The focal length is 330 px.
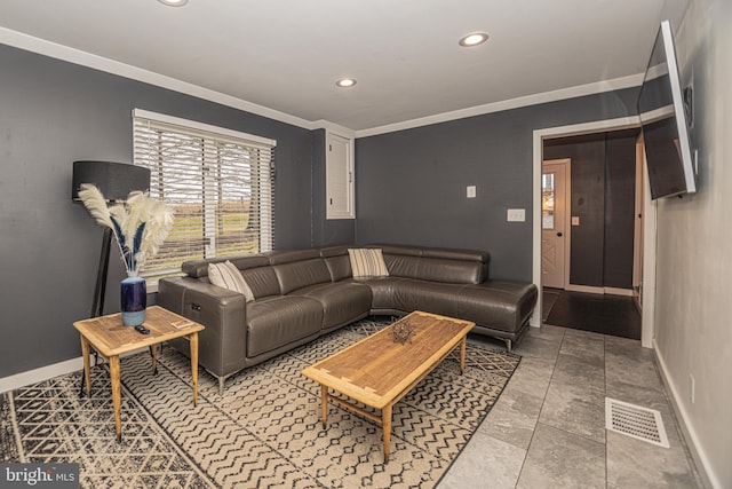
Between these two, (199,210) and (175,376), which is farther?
(199,210)

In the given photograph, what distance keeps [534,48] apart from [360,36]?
4.39ft

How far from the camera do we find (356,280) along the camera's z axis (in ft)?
13.5

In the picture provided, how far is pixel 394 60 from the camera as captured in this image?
274 cm

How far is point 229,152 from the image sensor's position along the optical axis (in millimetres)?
3613

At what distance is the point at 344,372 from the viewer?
1.84m

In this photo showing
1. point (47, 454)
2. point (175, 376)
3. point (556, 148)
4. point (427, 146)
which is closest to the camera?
point (47, 454)

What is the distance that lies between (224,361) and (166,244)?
4.80ft

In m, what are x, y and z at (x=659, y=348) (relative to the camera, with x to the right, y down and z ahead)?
(2.40, 0.85, 2.73)

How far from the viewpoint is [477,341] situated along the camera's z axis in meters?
3.29

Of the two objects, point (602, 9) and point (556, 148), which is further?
point (556, 148)

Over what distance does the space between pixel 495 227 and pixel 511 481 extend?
282 cm

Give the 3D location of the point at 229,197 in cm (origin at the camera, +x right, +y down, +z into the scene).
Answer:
(-149, -51, 365)

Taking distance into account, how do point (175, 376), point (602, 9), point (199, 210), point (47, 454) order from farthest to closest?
point (199, 210) → point (175, 376) → point (602, 9) → point (47, 454)

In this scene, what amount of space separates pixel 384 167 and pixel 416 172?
0.52 meters

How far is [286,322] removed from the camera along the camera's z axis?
2.71m

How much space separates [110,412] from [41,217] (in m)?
1.53

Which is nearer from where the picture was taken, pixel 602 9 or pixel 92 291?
pixel 602 9

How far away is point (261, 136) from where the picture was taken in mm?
3914

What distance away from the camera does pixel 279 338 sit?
2.67m

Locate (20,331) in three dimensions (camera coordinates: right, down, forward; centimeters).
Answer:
(-250, 63, 241)

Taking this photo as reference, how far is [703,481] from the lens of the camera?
151cm

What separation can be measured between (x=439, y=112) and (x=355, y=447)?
3.72m
